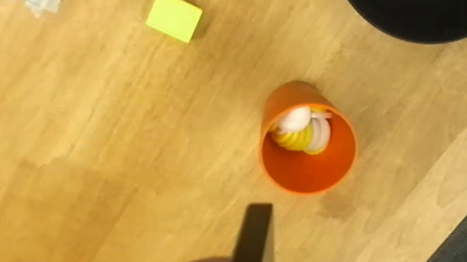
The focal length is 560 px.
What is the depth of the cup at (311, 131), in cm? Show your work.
True span ≈ 8.2 cm
Endpoints: (266, 173), (336, 109)
Span in the image = √((336 − 266)² + (173 − 109)²) = 95 px
Depth = focal length × true span / span in the image = 560 × 8.2 / 95 = 48.3 cm
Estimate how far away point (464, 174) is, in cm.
56.4
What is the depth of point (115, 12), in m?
0.441
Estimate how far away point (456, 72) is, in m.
0.513
